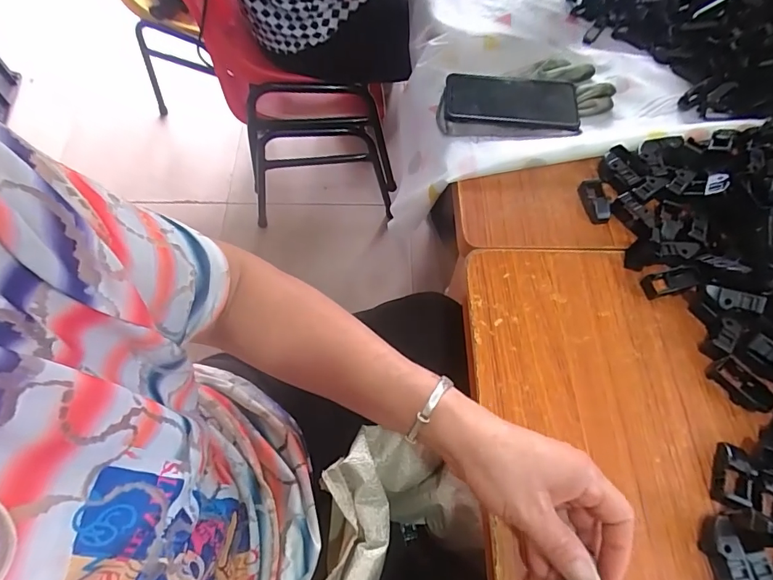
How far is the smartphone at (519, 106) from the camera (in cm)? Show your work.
Edge pixels: (441, 97), (577, 108)
True size across the view ≈ 16.8 cm
Size in the image = sqrt((577 - 441)^2 + (108 - 97)^2) = 136 px
Focal length ≈ 450 px
Depth = focal length * true size / size in the image = 450 * 16.8 / 136 = 55.6 cm
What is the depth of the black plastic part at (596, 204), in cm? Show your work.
Edge pixels: (586, 180), (605, 223)
True size across the view ≈ 5.1 cm
Size in the image = sqrt((605 - 586)^2 + (223 - 180)^2) = 47 px
Depth = focal length * true size / size in the image = 450 * 5.1 / 47 = 48.8 cm
